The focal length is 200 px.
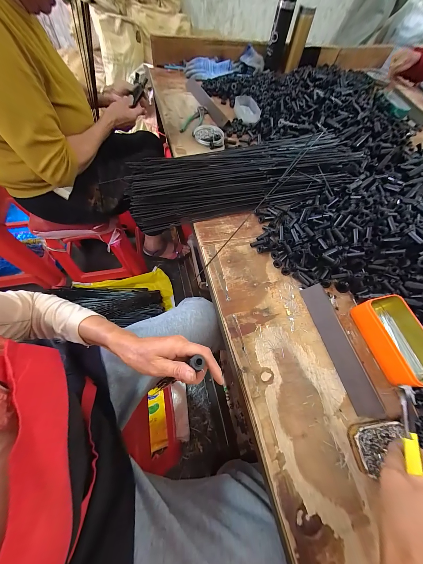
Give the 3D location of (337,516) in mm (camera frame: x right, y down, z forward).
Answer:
(163, 305, 262)

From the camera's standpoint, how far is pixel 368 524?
0.857 ft

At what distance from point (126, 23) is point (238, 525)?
232.9cm

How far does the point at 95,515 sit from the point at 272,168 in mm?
744

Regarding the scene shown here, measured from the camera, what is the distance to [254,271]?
1.384 feet

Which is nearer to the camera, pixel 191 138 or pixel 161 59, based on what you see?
pixel 191 138

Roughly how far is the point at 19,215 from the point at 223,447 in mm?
1631

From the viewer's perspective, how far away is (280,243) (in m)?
0.443

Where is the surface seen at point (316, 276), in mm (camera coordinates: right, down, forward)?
(216, -11, 416)

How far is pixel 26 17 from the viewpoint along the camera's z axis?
43.5 cm

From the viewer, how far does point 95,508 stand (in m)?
0.325

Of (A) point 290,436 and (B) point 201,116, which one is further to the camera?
(B) point 201,116

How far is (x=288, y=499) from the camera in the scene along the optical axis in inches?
10.47

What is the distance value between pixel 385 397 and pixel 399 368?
5.2cm

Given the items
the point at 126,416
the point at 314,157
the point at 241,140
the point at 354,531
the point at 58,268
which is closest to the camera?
the point at 354,531

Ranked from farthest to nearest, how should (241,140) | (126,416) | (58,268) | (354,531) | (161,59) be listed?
(58,268)
(161,59)
(241,140)
(126,416)
(354,531)

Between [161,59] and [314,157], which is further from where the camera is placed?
[161,59]

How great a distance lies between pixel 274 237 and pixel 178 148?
15.37 inches

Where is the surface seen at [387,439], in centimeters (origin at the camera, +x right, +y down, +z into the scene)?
(25.6, 22.8, 29.3)

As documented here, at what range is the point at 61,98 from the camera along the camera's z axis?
49.0 cm

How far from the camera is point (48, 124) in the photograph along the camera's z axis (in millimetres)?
465

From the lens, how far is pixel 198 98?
71.9 centimetres

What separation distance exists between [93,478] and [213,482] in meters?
0.224
